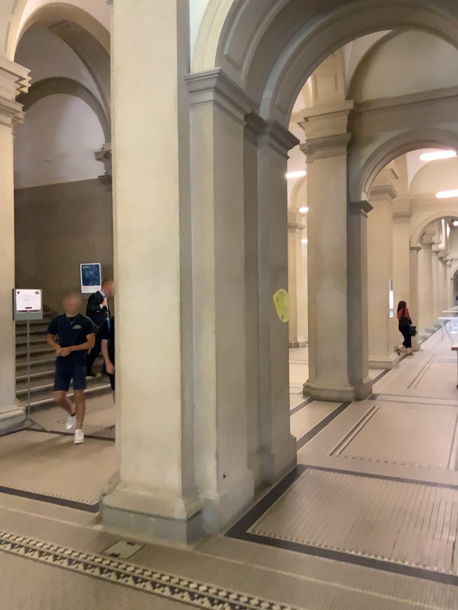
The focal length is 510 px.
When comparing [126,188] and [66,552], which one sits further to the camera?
[126,188]

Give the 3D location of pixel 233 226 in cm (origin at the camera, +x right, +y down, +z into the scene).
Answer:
(4, -55, 390)

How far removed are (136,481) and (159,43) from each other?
10.2 ft

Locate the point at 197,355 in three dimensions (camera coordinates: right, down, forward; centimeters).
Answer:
(-21, 41, 362)

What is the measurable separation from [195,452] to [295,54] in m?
3.50

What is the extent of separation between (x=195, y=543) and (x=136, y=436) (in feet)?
2.70

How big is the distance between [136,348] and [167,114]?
166cm

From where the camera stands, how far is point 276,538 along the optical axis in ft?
11.2

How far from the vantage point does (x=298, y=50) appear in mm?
4484

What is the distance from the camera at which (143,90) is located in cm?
362

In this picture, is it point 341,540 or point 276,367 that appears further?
point 276,367

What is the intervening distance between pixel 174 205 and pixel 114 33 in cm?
139

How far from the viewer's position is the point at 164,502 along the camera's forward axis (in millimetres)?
3512

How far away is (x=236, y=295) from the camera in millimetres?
3896

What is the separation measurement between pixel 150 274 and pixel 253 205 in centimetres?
124

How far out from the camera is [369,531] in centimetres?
350

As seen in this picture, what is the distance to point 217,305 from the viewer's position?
374cm

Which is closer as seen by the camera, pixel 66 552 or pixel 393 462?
pixel 66 552

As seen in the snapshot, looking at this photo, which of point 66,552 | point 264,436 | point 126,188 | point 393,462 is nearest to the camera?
point 66,552

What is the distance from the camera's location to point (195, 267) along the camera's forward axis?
3.60 meters

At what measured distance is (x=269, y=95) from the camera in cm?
449

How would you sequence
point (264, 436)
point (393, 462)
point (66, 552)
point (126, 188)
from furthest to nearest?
point (393, 462) > point (264, 436) > point (126, 188) > point (66, 552)

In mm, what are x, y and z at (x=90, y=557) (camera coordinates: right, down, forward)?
(-864, 1632, 3186)
